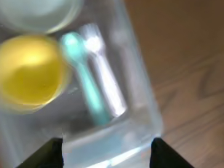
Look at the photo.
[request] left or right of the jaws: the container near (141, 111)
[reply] right
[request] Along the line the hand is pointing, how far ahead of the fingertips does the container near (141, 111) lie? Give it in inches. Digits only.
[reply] 8.6
